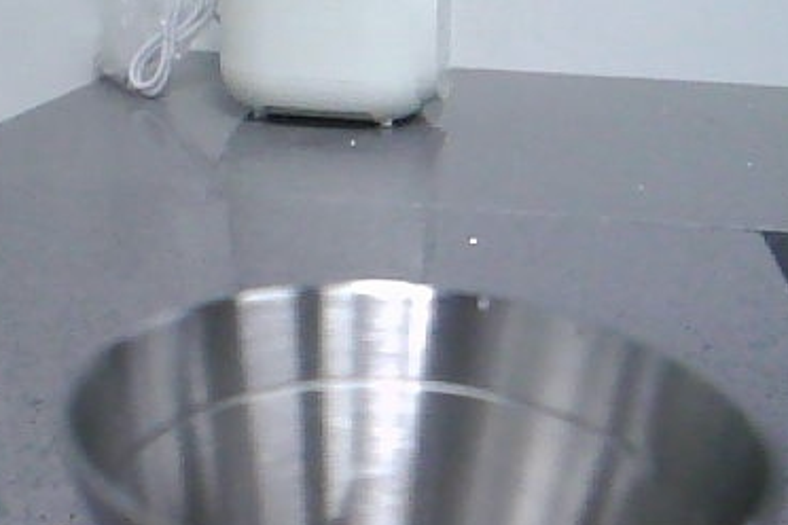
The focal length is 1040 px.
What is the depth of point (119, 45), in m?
1.02
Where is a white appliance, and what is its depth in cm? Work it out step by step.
Pixel: (335, 13)
Edges: (221, 26), (448, 26)
Size in the image = 448 − 221 = 227 px
Actual size ≈ 19.9 cm
Distance = focal length × actual size ÷ size in the image = 1040 × 19.9 ÷ 227 = 91.2 cm
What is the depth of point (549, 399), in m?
0.12
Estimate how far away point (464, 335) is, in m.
0.12
